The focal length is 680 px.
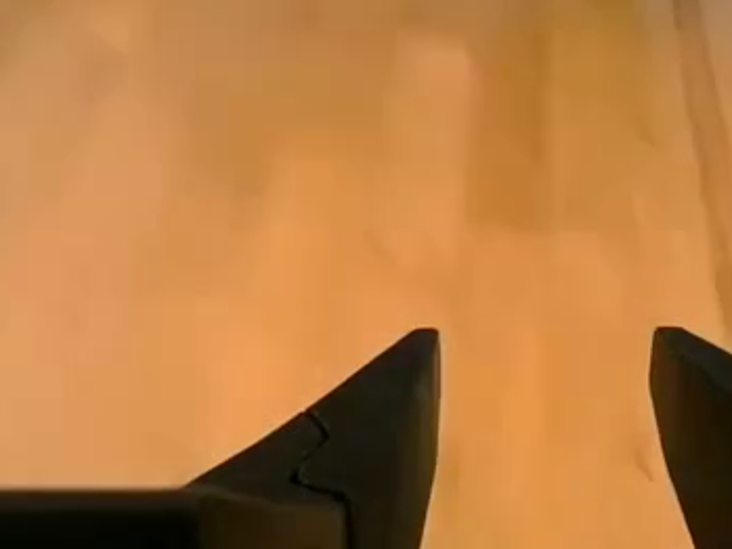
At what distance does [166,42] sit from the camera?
394mm

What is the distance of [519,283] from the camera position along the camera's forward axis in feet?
1.12

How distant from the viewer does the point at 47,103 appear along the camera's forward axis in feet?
1.18

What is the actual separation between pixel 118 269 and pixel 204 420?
81 mm

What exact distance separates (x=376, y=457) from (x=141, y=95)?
0.34 metres

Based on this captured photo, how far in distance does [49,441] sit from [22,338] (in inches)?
1.80

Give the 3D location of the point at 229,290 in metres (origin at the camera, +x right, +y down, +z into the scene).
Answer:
(-0.060, 0.007, 0.319)

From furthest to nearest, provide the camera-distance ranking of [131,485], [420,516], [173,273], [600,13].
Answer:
[600,13] > [173,273] > [131,485] > [420,516]

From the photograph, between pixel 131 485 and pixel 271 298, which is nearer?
pixel 131 485

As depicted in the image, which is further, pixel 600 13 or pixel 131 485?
pixel 600 13

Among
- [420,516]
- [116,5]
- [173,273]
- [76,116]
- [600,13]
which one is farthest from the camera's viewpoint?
[600,13]

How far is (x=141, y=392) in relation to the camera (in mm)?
289

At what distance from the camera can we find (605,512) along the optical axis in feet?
0.94

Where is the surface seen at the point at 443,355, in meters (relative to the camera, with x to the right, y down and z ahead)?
(0.037, 0.037, 0.316)

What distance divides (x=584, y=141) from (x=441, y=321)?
16.5 cm

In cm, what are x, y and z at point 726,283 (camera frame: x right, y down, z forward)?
(20.6, 0.6, 36.2)

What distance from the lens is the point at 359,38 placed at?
42.2cm

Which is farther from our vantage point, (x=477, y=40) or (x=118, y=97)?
(x=477, y=40)

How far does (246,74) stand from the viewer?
1.284ft

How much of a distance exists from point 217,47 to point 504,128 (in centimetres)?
17.2

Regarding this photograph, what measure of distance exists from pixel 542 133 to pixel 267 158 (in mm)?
166

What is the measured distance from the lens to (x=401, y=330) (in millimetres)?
320

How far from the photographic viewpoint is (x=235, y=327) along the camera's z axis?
12.19 inches
